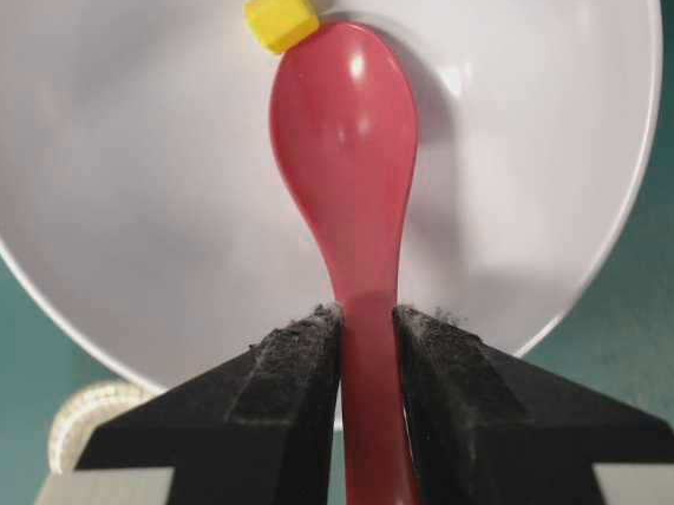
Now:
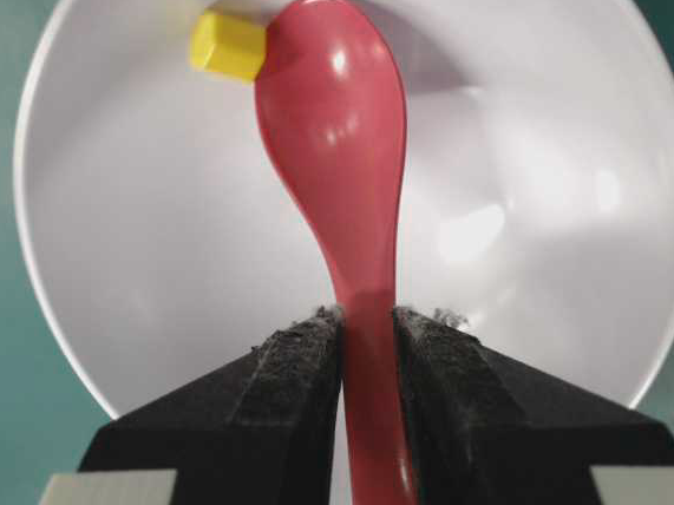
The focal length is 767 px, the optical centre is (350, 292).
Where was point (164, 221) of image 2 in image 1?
[89, 62]
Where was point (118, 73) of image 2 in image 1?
out of view
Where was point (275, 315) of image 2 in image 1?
[205, 184]
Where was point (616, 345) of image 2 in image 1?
[563, 221]
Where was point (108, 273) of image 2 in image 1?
[20, 107]
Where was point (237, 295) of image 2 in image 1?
[166, 158]
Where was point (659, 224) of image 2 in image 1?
[619, 88]
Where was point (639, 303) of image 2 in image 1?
[590, 176]
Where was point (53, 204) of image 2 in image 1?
out of view
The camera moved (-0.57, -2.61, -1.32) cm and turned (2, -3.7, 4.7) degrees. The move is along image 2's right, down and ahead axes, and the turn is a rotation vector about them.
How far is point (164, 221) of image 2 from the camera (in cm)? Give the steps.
Same point in image 1: (89, 62)
Lens distortion: small
With the camera's turn undone = (89, 62) rotated by (-2, 3.7, -4.7) degrees = (129, 115)
Shift in y = 115 - 221 = -106 px
Pixels from centre = 115 - 292 = -177 px
Depth = (focal length · move down - pixels from centre · move ahead) / shift = (767 · (-2.61) - (-177) · (-1.32)) / (-106) = (-2001.87 - 233.64) / (-106) = -2235.51 / (-106) = 21.1 cm
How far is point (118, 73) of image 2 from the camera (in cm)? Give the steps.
Same point in image 1: out of view, so can't triangulate
Depth by eye ≈ 18.4 cm
